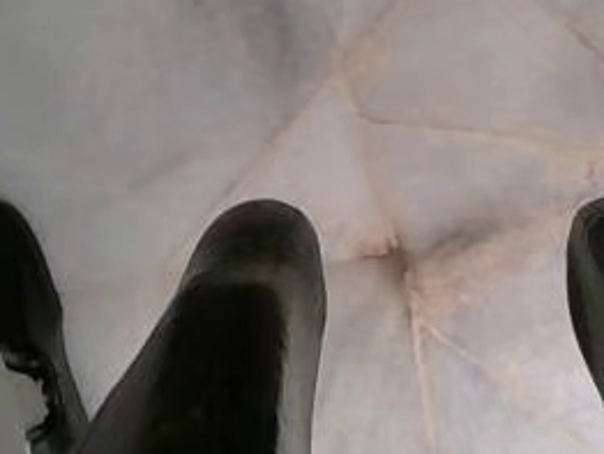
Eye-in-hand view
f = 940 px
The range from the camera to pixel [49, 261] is 65.7 centimetres.
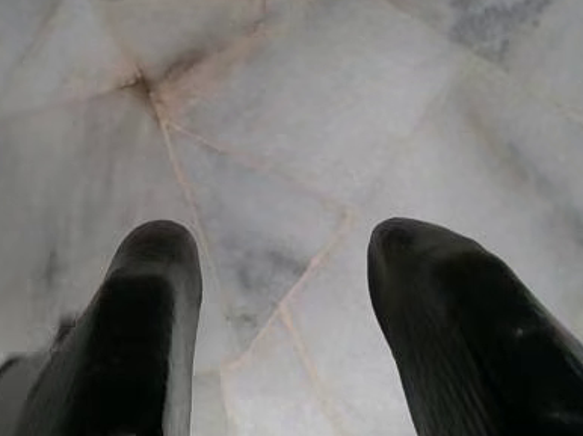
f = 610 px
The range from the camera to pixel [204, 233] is 65.4 centimetres.
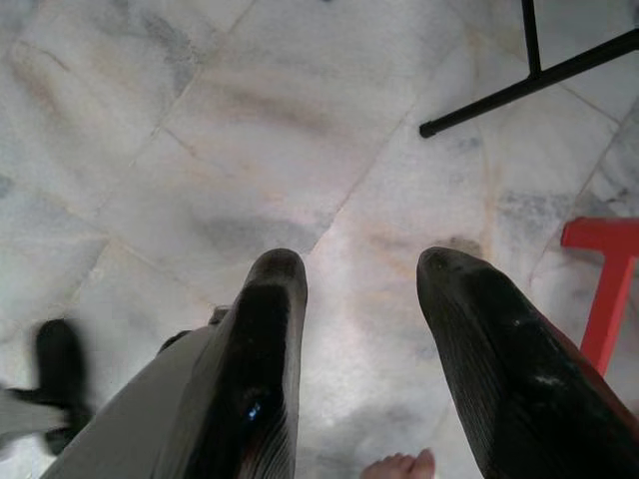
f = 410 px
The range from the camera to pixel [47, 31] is 66.4 centimetres.
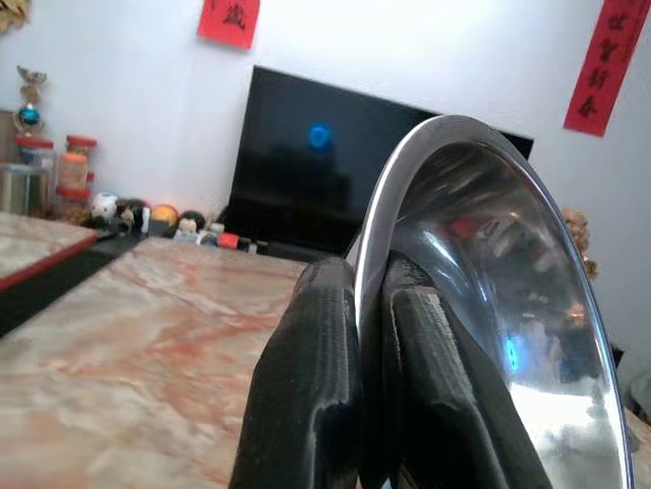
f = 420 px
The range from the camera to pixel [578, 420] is 19.1 centimetres.
